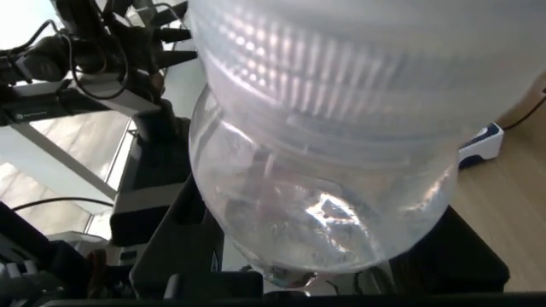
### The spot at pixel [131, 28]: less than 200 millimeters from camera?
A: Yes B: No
B: No

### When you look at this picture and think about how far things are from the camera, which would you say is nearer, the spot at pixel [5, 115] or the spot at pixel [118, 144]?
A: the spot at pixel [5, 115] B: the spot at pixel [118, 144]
A: the spot at pixel [5, 115]

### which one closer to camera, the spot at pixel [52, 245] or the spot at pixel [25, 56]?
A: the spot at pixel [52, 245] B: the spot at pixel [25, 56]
A: the spot at pixel [52, 245]

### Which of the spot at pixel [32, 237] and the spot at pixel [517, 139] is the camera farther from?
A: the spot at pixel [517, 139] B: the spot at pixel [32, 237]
A: the spot at pixel [517, 139]

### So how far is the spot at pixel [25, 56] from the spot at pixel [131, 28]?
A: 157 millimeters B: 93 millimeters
A: 157 millimeters

